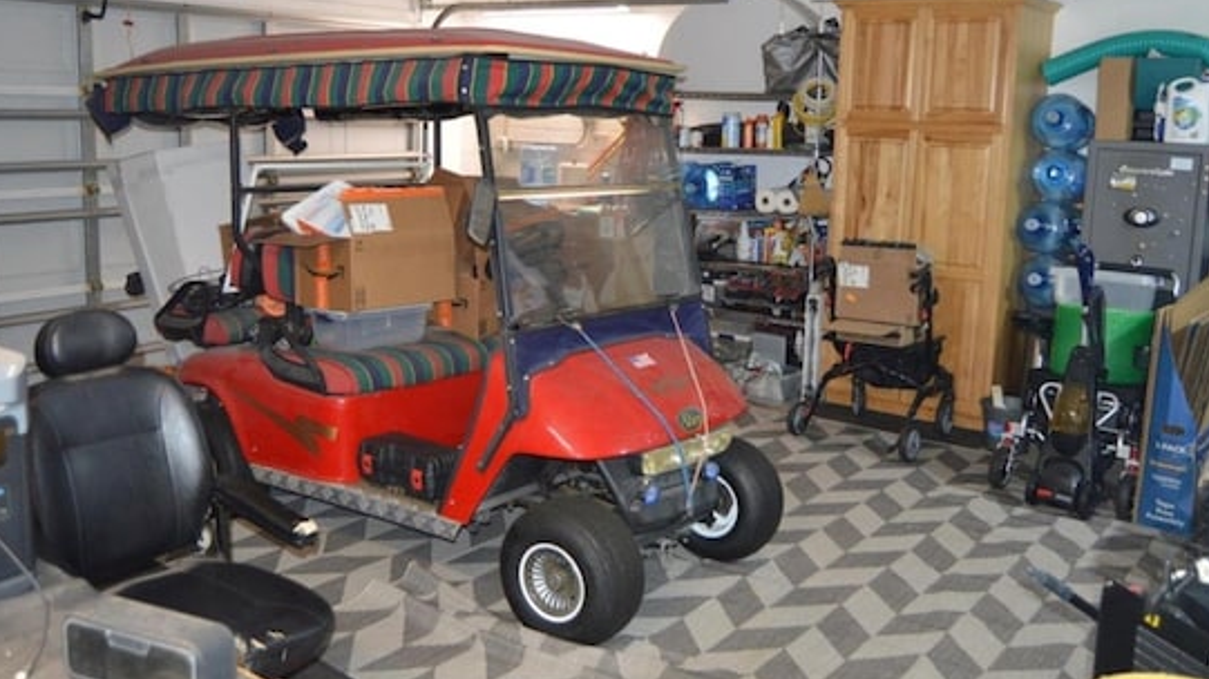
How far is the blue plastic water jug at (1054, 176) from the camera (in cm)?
627.0
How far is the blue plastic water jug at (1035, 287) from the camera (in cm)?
633.6
